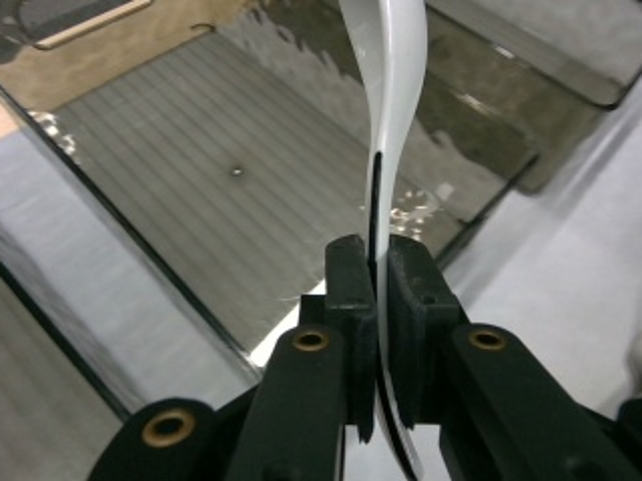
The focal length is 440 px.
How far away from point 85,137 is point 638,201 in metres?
0.353

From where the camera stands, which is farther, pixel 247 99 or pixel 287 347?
pixel 247 99

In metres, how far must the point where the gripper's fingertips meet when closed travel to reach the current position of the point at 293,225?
0.140

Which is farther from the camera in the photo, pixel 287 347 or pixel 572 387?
pixel 572 387

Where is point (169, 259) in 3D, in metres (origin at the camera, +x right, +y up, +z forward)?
(-0.080, -0.010, 0.234)

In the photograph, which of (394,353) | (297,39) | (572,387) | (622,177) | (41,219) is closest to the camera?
(394,353)

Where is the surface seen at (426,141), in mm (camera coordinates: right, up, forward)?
(63, 59, 256)

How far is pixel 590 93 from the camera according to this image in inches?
12.52

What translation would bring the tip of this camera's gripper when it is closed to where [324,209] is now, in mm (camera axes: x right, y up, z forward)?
(-12, 26, 142)

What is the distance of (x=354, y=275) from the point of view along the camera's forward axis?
8.7 cm

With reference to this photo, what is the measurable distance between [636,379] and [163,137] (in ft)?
0.983

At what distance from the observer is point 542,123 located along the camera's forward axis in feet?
0.750

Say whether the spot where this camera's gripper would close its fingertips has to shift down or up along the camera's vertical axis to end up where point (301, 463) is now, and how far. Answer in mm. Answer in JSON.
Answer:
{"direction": "down", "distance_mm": 17}

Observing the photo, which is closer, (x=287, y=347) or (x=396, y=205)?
(x=287, y=347)

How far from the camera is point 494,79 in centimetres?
23.2

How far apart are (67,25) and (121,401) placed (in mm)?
249

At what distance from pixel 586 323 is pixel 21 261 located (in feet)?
0.988

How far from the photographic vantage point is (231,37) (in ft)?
1.058

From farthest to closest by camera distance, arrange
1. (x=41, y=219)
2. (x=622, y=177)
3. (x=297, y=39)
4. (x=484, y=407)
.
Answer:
(x=297, y=39)
(x=622, y=177)
(x=41, y=219)
(x=484, y=407)

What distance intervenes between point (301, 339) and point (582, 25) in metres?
0.364

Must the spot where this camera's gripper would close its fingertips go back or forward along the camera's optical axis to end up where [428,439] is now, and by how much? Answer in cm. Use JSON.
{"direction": "forward", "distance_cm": 8.4}

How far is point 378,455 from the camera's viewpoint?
0.636ft

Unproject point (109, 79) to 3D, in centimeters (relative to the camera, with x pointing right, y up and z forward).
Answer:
(-14.2, 10.9, 29.7)

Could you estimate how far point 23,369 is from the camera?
0.203 meters

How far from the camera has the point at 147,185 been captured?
0.256 meters

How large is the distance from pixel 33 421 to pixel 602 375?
27.1 cm

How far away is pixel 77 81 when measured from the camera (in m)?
0.284
